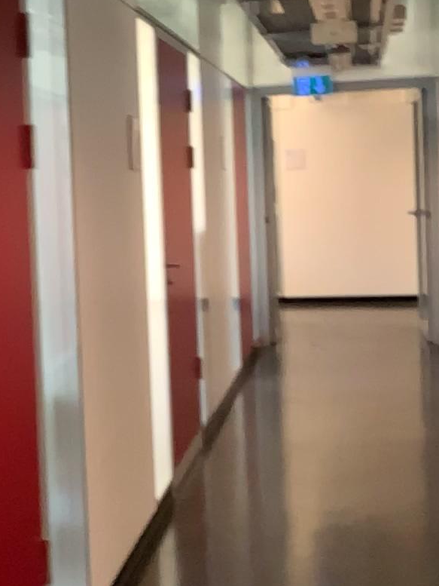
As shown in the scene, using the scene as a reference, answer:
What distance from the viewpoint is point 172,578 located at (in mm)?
4399

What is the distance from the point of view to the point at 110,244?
434 cm

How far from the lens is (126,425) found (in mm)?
4492

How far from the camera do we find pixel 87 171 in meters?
4.09

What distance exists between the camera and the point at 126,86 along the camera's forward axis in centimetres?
459
